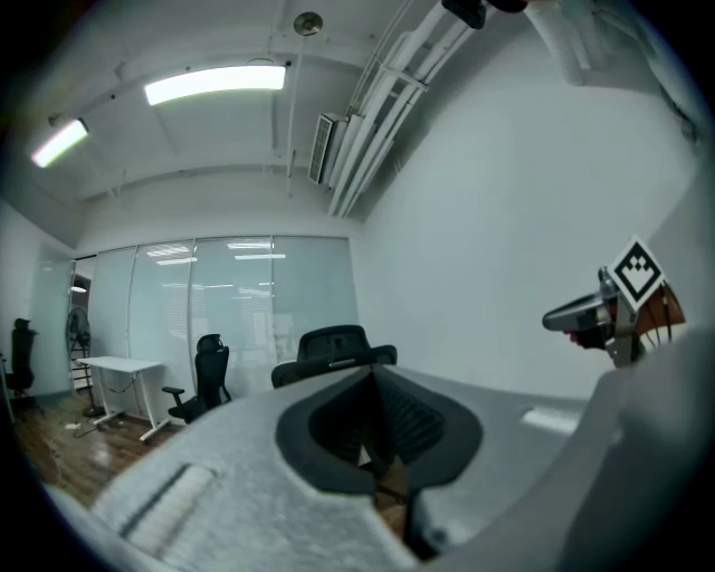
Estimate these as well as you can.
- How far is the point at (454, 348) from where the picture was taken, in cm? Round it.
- 118 cm
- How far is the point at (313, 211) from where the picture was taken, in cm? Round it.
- 232 cm
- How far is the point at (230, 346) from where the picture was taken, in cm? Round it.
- 160 cm
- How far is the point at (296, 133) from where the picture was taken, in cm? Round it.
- 162 cm
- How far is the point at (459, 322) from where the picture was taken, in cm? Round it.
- 113 cm
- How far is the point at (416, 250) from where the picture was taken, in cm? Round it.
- 154 cm
